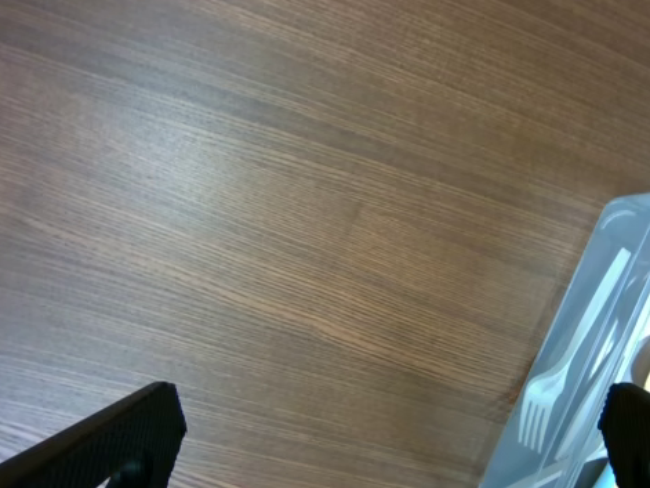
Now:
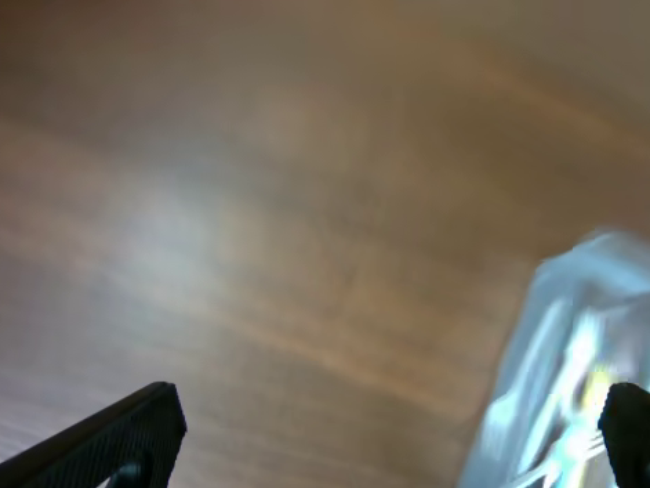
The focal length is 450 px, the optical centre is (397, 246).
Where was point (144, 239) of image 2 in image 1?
[68, 171]
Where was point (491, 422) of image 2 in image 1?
[528, 403]
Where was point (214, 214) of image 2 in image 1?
[161, 134]
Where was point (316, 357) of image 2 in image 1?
[310, 323]
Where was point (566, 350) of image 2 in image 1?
[632, 313]
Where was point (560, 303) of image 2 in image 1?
[632, 256]
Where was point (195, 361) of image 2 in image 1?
[154, 330]
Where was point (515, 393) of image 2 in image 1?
[561, 368]
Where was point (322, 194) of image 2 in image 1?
[310, 101]
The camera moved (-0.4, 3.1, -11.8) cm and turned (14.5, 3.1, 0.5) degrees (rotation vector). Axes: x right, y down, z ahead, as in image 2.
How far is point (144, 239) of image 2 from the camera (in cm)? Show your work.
Match in image 1: (68, 171)
Lens distortion: small
Corrected for the turn = (68, 171) rotated by (-14.5, -3.1, -0.5) degrees = (32, 288)
Shift in x = 32 − 144 = -112 px
Pixels from centre = 32 − 397 = -365 px
Depth = (focal length × move right − pixels from centre × move ahead) / shift = (450 × (-0.4) − (-365) × (-11.8)) / (-112) = (-180 − 4307) / (-112) = -4487 / (-112) = 40.1 cm
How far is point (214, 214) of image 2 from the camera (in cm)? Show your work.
Match in image 1: (161, 134)
Lens distortion: small
Corrected for the turn = (161, 134) rotated by (-14.5, -3.1, -0.5) degrees = (136, 251)
Shift in x = 136 − 214 = -78 px
Pixels from centre = 136 − 397 = -261 px
Depth = (focal length × move right − pixels from centre × move ahead) / shift = (450 × (-0.4) − (-261) × (-11.8)) / (-78) = (-180 − 3079.8) / (-78) = -3259.8 / (-78) = 41.8 cm
